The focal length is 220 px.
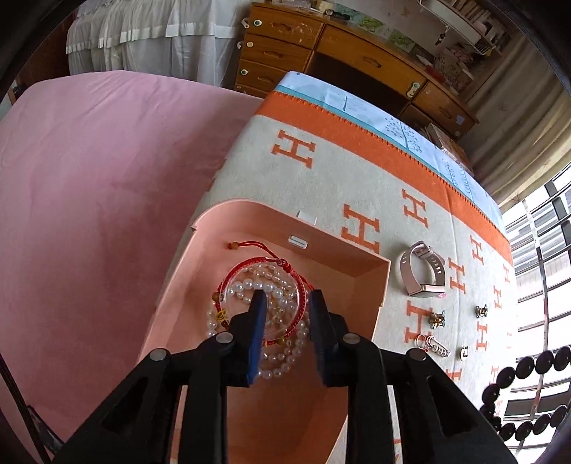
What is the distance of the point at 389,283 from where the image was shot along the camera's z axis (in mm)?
197

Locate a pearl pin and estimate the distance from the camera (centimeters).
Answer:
(434,344), 18.3 centimeters

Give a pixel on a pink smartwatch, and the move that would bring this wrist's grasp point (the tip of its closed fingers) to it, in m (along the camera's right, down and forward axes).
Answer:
[423, 270], offset (0.161, -0.002, 0.086)

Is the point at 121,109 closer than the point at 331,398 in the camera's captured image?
No

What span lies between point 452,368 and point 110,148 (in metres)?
0.668

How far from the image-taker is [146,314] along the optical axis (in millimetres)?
240

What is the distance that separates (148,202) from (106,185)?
10.5 cm

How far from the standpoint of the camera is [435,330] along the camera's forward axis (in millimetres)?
192

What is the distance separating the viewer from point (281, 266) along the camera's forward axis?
0.163m

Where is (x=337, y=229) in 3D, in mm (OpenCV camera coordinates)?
(50, -12, 204)

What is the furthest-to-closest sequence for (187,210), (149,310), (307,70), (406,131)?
(307,70), (406,131), (187,210), (149,310)

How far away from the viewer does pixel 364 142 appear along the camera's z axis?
27.4 cm

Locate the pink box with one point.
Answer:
[371, 282]

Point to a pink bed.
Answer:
(89,178)

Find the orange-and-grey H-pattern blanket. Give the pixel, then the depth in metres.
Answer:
(357, 171), 0.244 metres

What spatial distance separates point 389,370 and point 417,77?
1.080 m

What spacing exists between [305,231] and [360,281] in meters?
0.068

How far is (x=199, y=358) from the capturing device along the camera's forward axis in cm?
6.4

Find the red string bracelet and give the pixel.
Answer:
(264, 282)

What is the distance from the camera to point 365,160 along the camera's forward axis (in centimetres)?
25.7

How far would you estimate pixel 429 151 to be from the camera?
340 mm

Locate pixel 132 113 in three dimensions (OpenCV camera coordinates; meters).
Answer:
(-0.344, -0.293, 0.346)

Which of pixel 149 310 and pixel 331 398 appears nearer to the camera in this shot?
pixel 331 398
